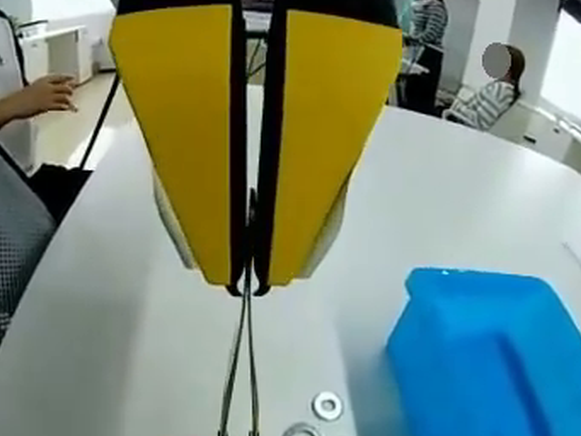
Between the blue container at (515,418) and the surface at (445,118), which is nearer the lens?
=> Pretty sure it's the blue container at (515,418).
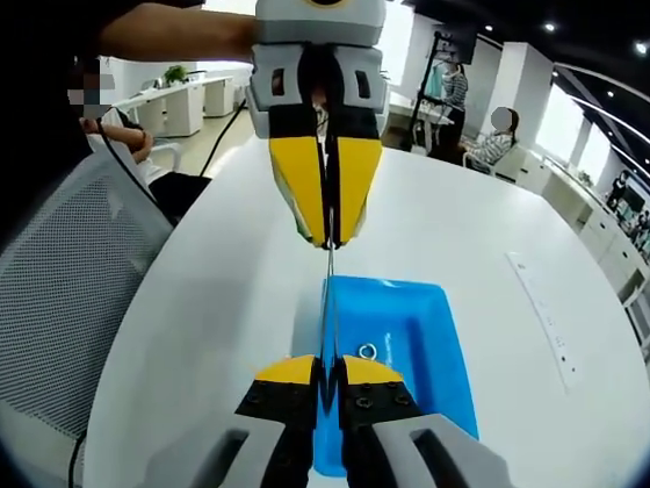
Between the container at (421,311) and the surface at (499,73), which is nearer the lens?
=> Pretty sure it's the container at (421,311).
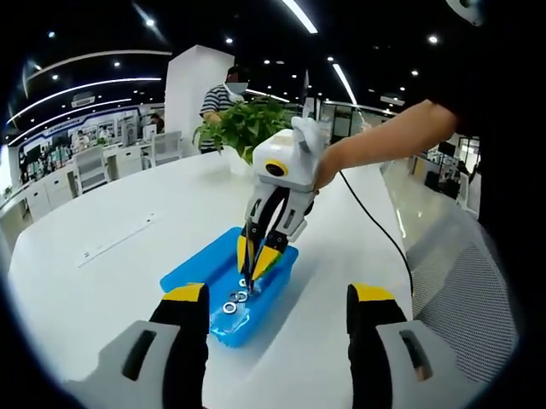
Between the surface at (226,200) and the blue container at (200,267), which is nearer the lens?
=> Pretty sure it's the blue container at (200,267).
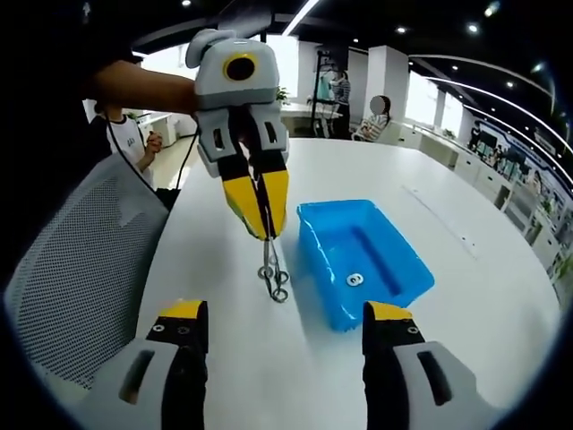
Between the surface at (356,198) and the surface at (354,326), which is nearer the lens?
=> Pretty sure it's the surface at (354,326).
